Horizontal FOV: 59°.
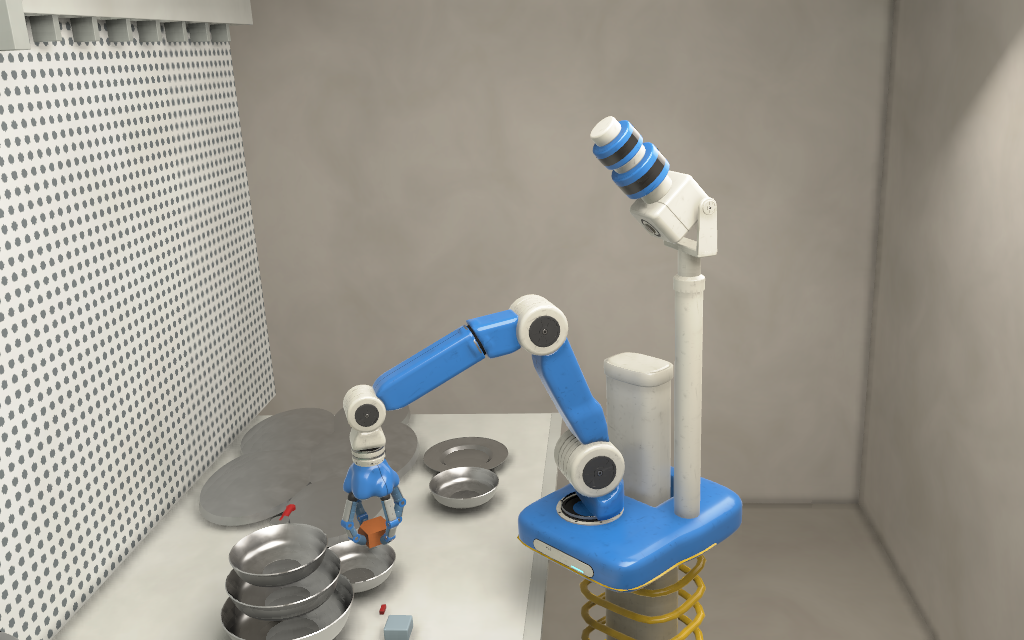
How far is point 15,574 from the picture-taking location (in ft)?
5.677

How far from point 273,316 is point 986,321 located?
2.734 metres

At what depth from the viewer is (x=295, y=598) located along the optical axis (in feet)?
5.869

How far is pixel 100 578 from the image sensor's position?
79.51 inches

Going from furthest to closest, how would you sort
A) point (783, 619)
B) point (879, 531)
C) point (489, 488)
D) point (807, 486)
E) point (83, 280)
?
point (807, 486), point (879, 531), point (783, 619), point (489, 488), point (83, 280)

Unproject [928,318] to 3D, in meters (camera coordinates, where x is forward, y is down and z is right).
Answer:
(3.020, -0.005, 1.399)

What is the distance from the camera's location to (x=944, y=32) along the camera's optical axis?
2.835m

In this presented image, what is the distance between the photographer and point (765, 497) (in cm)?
393.4

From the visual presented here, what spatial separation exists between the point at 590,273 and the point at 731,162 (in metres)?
0.710

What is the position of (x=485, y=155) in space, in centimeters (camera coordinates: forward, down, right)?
(360.8, -66.0, -10.6)

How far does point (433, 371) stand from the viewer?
1.612 m

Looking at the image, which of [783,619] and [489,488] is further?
[783,619]

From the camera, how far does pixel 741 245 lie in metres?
3.620

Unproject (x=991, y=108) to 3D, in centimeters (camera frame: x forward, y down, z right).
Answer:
(250.5, -58.9, 133.6)

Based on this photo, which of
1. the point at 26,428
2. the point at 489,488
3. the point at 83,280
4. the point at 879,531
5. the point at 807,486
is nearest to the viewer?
the point at 26,428

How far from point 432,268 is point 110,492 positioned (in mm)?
1901

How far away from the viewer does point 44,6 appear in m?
1.755

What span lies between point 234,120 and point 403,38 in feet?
3.127

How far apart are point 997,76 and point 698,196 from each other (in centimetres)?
142.8

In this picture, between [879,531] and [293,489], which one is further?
[879,531]

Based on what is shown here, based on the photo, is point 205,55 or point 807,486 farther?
point 807,486

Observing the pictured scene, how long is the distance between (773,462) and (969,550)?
1199 mm

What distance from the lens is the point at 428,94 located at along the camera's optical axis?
3.558 m
